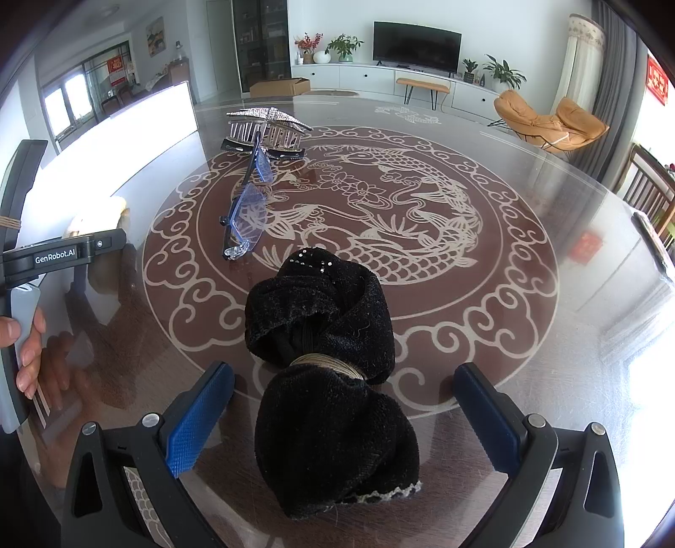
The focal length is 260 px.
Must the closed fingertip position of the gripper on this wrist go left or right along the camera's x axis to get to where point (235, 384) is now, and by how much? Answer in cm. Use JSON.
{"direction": "left", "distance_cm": 5.2}

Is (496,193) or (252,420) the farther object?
(496,193)

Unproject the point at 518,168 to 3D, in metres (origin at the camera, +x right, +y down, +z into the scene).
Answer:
(0.233, -0.160, 0.258)

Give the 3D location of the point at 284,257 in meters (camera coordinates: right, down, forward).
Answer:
(-0.035, -0.020, 0.157)

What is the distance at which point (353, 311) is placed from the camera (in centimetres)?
10.0

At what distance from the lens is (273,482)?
0.061 metres

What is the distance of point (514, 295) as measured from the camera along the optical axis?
0.140 m

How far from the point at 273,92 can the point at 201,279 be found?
2967 millimetres

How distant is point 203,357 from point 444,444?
4.88 inches

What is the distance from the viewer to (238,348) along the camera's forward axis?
4.80 inches

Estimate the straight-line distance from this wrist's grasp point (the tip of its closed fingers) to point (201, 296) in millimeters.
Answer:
92

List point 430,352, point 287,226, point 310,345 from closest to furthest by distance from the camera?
point 310,345, point 430,352, point 287,226

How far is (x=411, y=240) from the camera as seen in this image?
167 mm

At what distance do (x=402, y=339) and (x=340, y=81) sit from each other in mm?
3000

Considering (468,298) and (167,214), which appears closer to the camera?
(468,298)

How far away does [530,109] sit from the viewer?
120.1 centimetres

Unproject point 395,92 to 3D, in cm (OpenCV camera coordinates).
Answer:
(54.1, -198.0, 201.3)

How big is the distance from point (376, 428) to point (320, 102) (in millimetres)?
519

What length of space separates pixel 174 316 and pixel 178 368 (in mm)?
34

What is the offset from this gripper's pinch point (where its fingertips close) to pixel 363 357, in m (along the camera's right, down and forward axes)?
(0.007, -0.012, -0.036)

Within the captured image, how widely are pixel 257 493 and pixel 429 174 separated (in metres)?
0.271

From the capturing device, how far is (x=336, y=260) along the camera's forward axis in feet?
0.385

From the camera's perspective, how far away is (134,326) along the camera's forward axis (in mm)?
126

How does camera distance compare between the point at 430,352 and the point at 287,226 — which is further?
the point at 287,226

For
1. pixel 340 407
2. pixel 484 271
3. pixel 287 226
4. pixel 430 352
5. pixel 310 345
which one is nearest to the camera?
pixel 340 407

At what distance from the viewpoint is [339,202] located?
0.191 metres

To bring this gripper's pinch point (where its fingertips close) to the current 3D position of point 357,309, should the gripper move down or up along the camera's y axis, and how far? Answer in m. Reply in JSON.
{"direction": "up", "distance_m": 0.029}
